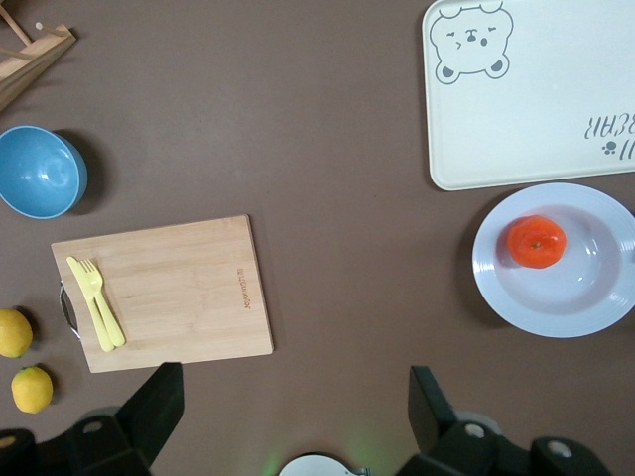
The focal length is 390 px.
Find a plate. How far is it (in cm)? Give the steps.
Pixel: (578, 297)
Opposite edges: (553, 183), (553, 336)
Size in pixels = 336 - 183 = 153 px
True size ≈ 24.4 cm
Depth = focal length * true size / size in pixels = 390 * 24.4 / 153 = 62.2 cm
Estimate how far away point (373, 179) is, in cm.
59.5
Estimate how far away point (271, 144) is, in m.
0.589
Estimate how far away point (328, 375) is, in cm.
67.0
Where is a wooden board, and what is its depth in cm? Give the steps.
Pixel: (184, 292)
Opposite edges: (74, 311), (260, 283)
Size in pixels = sqrt((260 - 74)^2 + (311 - 283)^2) = 188 px
True size ≈ 32.6 cm
Depth = focal length * true size / size in pixels = 390 * 32.6 / 188 = 67.6 cm
